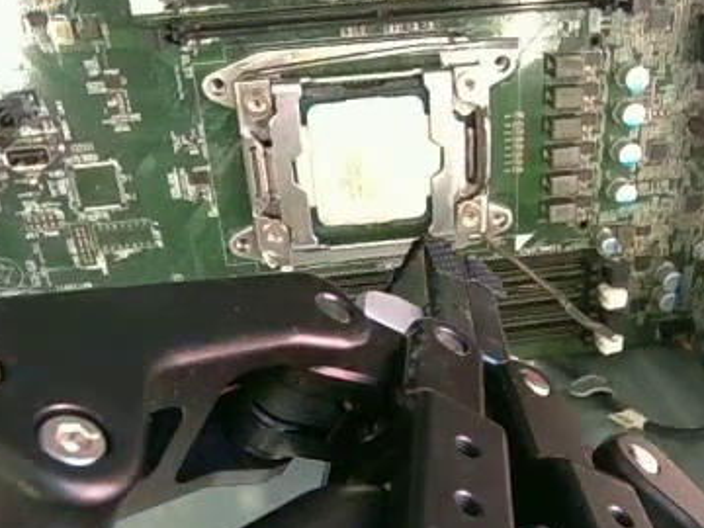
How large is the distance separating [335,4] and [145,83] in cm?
6.5

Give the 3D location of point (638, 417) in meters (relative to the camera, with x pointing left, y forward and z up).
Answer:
(-0.105, 0.275, -0.056)

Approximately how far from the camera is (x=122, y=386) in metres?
0.078

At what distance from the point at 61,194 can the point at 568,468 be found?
0.724 feet

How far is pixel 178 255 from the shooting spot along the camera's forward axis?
0.928ft

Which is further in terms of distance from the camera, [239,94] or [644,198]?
[644,198]

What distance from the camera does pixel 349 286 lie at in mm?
288

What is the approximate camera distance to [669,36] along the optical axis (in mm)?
262

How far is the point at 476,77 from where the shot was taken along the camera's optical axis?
0.847 ft

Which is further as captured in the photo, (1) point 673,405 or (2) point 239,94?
(1) point 673,405

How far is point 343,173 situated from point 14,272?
123 mm

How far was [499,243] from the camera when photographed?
29.0 centimetres

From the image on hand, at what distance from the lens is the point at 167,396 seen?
0.286ft

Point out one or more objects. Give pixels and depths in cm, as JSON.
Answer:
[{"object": "cpu cover", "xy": [456, 159], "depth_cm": 26.8}]

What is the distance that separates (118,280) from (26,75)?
7.5 cm

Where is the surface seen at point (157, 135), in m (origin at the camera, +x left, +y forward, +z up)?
(0.064, 0.264, 0.042)

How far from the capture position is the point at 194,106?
0.858 ft

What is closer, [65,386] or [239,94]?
[65,386]
